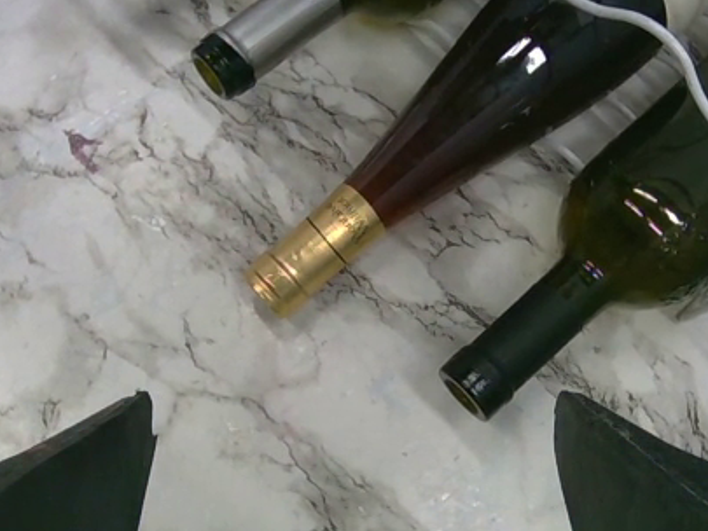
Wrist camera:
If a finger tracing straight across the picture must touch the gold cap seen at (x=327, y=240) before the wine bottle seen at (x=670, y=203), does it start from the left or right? left
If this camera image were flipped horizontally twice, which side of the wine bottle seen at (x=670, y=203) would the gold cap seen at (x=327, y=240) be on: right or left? left
